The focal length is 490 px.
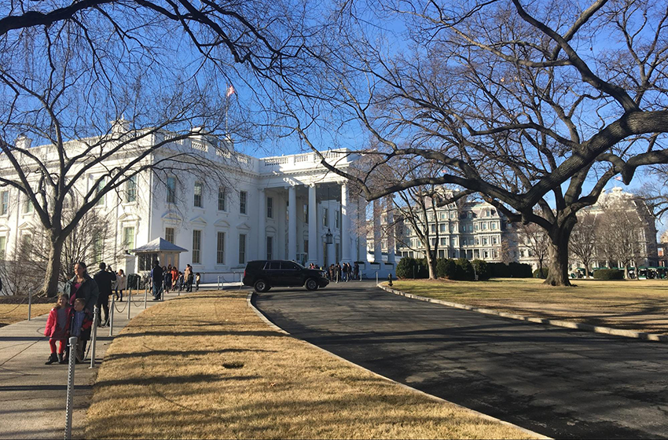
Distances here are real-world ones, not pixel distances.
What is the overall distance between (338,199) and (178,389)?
180ft

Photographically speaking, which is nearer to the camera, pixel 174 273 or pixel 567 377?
pixel 567 377

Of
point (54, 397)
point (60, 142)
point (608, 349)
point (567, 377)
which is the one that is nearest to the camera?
point (54, 397)

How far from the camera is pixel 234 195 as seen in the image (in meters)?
50.8

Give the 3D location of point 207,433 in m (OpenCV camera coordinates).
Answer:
(-1.14, 1.92, 4.45)

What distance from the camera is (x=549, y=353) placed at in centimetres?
942

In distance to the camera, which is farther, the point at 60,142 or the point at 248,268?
the point at 248,268

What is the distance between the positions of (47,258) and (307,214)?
3658cm

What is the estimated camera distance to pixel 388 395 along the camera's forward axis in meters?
5.77

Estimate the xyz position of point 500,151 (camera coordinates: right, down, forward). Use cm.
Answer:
(819, -339, 2434)

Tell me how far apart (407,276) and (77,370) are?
39.4 metres

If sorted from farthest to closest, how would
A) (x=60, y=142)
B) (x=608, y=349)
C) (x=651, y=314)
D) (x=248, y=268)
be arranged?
(x=248, y=268) → (x=60, y=142) → (x=651, y=314) → (x=608, y=349)

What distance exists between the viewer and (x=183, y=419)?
4.85 meters

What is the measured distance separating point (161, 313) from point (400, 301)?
33.0 ft

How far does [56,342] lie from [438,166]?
1561cm

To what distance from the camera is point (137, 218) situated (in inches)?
1679

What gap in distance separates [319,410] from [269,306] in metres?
14.5

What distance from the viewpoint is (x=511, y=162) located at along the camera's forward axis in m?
23.7

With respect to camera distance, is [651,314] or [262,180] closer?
[651,314]

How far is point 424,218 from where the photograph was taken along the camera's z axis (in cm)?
4069

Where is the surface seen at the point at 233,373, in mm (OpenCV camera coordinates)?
(-1384, 2122, 6820)

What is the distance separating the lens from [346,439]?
429cm

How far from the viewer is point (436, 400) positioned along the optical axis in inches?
223
